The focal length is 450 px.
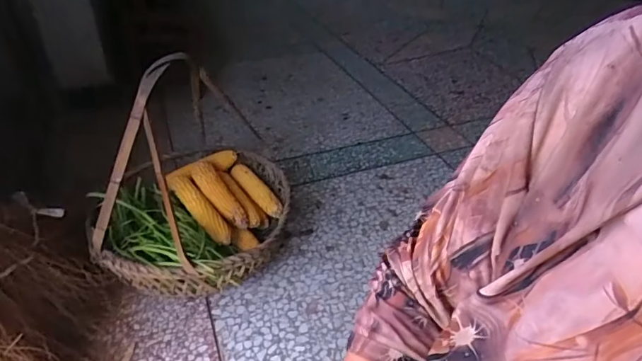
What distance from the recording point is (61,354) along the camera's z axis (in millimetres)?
819

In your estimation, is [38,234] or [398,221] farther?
[398,221]

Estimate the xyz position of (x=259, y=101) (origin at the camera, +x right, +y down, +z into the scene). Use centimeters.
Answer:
(-25.0, -32.2, 182.6)

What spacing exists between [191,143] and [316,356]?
95.6 centimetres

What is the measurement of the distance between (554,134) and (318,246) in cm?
96.8

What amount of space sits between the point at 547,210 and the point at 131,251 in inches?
34.30

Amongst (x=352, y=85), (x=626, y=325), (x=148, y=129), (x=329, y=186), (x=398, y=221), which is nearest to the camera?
(x=626, y=325)

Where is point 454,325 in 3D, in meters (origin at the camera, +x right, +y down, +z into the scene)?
(0.089, 0.096, 0.297)

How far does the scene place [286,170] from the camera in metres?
1.455

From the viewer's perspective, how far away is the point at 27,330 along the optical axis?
760 mm

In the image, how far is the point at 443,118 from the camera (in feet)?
6.043

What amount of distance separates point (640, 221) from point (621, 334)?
50 millimetres

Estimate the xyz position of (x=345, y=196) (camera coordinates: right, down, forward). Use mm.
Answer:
(74, 48, 1363)

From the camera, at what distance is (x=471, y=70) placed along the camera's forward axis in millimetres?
2346

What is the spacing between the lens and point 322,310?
1001mm

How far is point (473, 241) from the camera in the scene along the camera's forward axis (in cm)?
29.2

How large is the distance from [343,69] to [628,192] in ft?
6.828

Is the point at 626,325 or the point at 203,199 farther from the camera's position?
the point at 203,199

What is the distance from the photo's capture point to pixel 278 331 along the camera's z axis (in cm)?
95.3

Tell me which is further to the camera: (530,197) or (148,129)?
(148,129)

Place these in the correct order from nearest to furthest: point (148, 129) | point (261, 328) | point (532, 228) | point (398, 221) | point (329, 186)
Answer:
point (532, 228) < point (148, 129) < point (261, 328) < point (398, 221) < point (329, 186)

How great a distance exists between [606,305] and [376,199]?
1.151 meters

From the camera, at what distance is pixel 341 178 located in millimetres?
1439
